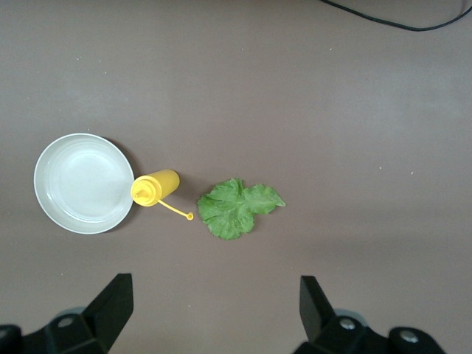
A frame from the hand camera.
To line the yellow squeeze bottle seen at column 150, row 188 up horizontally with the green lettuce leaf in the image, which way should it not slide, left or right? -> Left.
Looking from the camera, where would a wedge on the green lettuce leaf stop it from drifting sideways into the yellow squeeze bottle seen at column 150, row 188, left or right? -> Left.
